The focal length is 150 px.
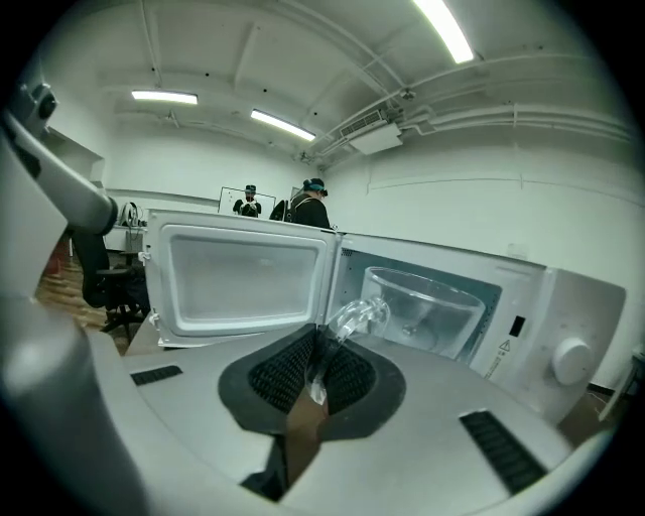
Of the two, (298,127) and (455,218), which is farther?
(298,127)

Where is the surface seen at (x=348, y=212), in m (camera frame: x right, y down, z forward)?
(0.644, -0.954, 3.403)

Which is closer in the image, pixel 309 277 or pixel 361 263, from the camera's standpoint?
pixel 309 277

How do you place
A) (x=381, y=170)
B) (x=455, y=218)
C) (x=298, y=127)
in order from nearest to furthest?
(x=455, y=218) < (x=298, y=127) < (x=381, y=170)

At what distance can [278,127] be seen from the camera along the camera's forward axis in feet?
9.107

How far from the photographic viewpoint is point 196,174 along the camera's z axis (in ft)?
8.712

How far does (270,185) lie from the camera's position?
3657 millimetres

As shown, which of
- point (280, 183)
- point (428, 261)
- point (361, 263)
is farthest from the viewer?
point (280, 183)

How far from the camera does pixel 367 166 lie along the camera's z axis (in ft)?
9.825

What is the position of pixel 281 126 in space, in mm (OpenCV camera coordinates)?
(-674, -2234, 2180)

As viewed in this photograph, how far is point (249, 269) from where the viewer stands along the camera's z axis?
0.848 feet

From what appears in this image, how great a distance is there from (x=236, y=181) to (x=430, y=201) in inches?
157.26

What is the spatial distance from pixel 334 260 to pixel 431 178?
2600mm

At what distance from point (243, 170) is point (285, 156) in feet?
3.944

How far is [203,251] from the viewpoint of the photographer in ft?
0.697

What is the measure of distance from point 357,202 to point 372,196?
15.86 inches

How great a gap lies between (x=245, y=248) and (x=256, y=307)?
0.120 metres

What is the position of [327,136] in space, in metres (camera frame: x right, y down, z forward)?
(0.150, -2.532, 2.824)

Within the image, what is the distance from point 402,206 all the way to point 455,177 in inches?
36.79

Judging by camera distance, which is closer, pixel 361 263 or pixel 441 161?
pixel 361 263

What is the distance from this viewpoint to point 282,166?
12.126ft

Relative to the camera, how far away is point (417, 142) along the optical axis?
6.732 ft

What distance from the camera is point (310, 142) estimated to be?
10.231ft
